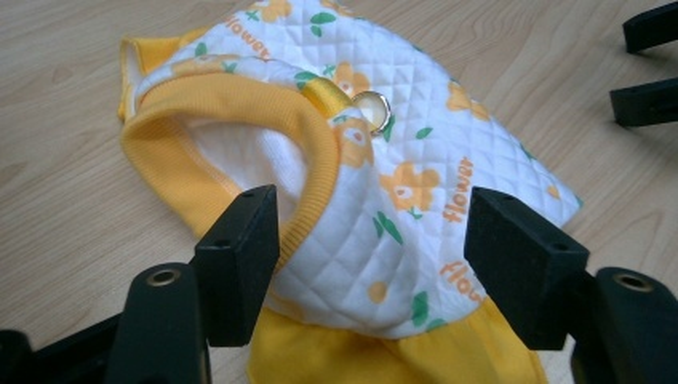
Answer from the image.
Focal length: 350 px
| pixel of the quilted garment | 384,160 |
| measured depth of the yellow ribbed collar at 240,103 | 0.142 m |
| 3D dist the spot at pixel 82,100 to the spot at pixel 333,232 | 0.187 m |
